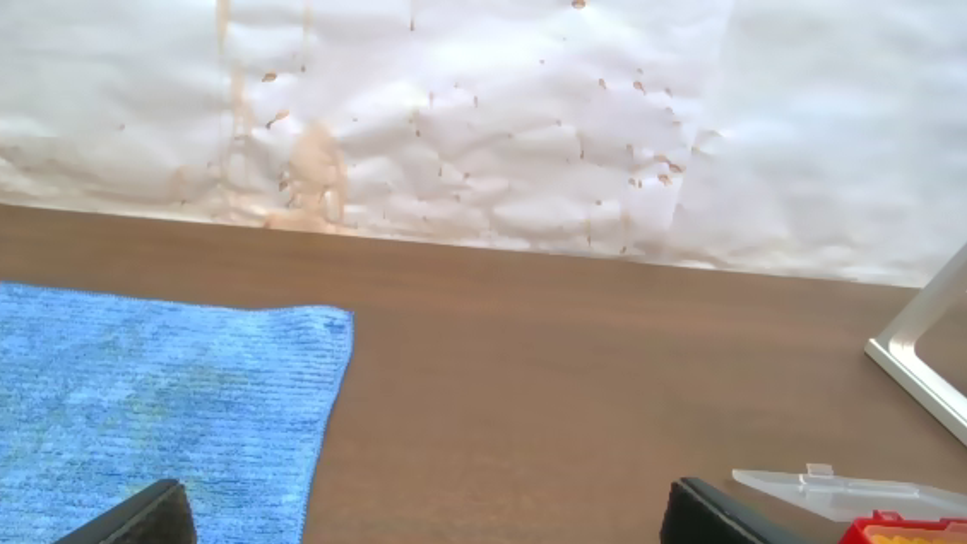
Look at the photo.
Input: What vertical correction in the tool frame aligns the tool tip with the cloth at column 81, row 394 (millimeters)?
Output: 136 millimeters down
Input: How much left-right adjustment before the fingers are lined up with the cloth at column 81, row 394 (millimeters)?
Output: 232 millimeters left
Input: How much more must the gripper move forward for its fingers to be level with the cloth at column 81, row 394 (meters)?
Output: 0.213 meters
